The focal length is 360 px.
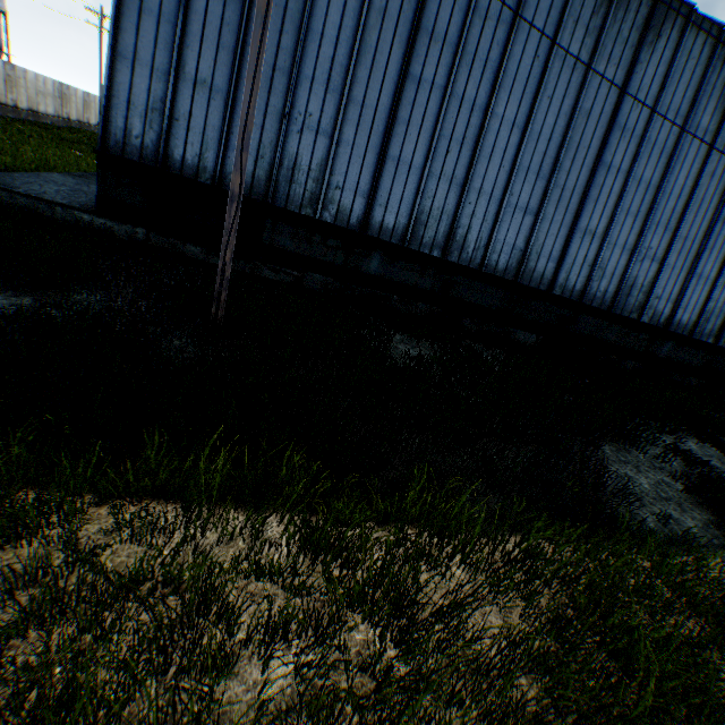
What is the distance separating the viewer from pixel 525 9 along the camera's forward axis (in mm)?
10672

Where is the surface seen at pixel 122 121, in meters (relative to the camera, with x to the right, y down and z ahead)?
(-6.19, -6.22, 9.37)

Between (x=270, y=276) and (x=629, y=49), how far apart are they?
534 inches

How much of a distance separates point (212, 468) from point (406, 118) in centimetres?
1125

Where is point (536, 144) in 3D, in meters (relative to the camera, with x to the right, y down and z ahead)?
(5.63, -7.06, 11.74)

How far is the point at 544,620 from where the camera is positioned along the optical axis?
3.78m

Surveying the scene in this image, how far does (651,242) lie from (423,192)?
30.3ft

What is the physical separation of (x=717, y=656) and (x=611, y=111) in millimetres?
14667

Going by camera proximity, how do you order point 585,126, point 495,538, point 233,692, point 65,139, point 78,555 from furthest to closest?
point 65,139 → point 585,126 → point 495,538 → point 78,555 → point 233,692

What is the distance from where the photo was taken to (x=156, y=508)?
3.56m

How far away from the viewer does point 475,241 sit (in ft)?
39.8

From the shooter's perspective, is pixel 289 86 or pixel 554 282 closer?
pixel 289 86

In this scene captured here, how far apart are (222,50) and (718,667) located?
14.4 m

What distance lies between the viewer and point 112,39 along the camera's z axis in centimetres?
884

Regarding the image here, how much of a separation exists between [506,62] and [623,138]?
4.93m

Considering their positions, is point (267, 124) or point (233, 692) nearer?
point (233, 692)

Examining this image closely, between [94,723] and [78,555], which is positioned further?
[78,555]

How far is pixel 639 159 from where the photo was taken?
1262cm

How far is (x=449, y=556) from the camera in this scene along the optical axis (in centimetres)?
378

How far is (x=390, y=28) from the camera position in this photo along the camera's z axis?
1009 centimetres

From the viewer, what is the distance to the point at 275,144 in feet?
33.5

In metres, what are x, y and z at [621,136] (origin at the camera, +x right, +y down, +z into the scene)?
(8.76, -7.65, 12.27)

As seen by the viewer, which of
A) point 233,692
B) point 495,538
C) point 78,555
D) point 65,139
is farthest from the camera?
point 65,139
